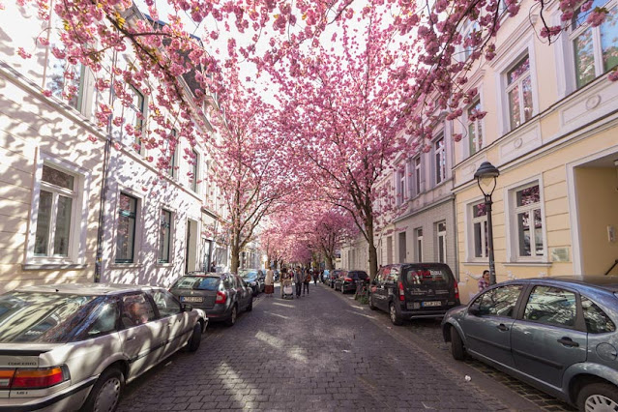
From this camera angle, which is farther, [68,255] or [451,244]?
[451,244]

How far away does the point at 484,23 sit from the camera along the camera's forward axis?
207 inches

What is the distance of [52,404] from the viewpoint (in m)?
3.14

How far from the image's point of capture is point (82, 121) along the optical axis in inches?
349

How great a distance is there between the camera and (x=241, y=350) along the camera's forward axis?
703 cm

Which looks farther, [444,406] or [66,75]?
[66,75]

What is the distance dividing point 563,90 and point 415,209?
11229mm

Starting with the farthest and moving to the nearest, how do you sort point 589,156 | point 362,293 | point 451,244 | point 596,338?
point 362,293, point 451,244, point 589,156, point 596,338

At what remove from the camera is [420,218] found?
18.3 meters

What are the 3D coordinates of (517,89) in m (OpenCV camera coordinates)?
(6.21, -3.46, 10.64)

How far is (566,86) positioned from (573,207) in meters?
2.79

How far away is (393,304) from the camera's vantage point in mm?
10180

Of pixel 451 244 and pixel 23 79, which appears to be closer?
pixel 23 79

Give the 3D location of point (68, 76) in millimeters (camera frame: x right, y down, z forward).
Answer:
(-5238, -2808, 7785)

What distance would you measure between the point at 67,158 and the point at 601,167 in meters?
12.1

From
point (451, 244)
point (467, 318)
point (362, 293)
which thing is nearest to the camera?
point (467, 318)

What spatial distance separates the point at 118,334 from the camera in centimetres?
423

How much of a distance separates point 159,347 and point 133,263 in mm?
7753

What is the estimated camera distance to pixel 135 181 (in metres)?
12.2

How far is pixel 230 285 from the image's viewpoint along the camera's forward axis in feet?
34.3

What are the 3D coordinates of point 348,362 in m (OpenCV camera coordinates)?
(0.68, 2.70, 6.18)

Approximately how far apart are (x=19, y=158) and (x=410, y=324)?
32.8 feet

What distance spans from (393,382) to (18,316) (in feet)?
15.3
